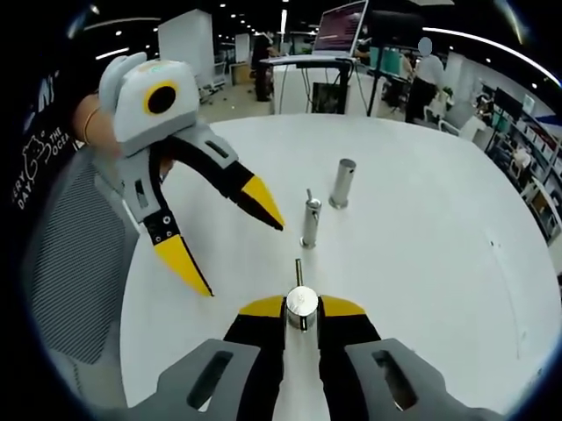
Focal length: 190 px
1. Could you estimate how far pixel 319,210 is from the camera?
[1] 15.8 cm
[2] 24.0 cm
[1] 15.8 cm
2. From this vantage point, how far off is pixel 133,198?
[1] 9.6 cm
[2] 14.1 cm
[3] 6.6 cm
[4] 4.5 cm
[1] 9.6 cm
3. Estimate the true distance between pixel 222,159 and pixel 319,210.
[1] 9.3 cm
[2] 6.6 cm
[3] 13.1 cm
[1] 9.3 cm
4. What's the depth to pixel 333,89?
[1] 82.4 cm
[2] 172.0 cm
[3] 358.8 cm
[2] 172.0 cm
